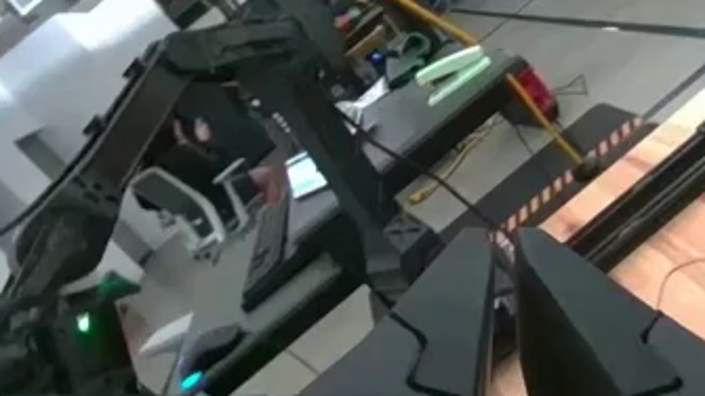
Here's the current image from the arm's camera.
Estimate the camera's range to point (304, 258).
123.5 centimetres.

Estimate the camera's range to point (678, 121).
83.9 centimetres.

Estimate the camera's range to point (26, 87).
532.2 centimetres.

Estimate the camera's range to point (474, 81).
112.0 centimetres.

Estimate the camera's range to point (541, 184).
319.8 centimetres.

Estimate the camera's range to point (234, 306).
136.6 centimetres.

